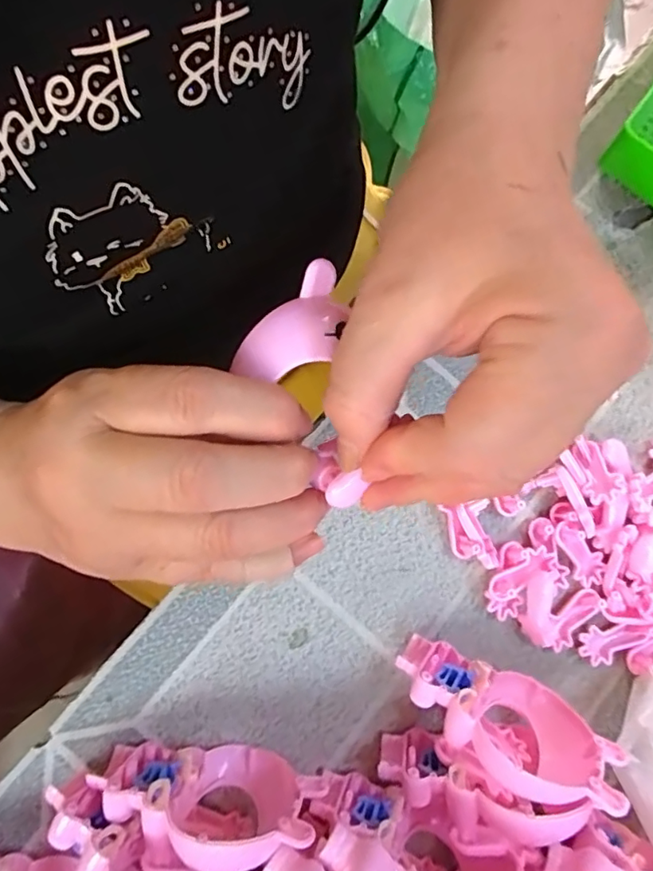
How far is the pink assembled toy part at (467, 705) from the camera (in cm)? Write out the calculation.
Endpoints: (408, 640), (626, 813)
Real size ~ 12.9 cm
Size in pixels = sqrt((626 - 408)**2 + (813 - 640)**2) = 278 px
Focal length ~ 530 px
Depth = focal length * real size / size in pixels = 530 * 12.9 / 278 = 24.6 cm
